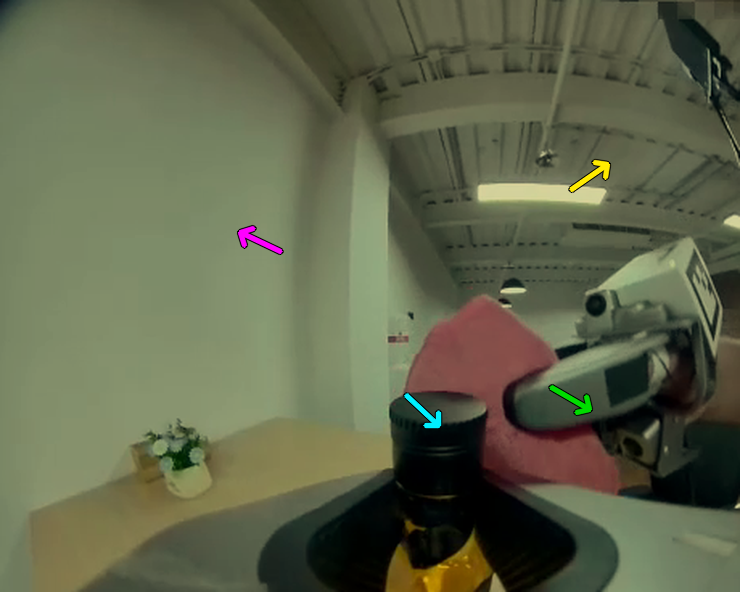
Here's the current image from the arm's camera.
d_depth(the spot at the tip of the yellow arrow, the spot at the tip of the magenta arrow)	0.8 metres
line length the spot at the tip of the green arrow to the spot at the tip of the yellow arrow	3.4 metres
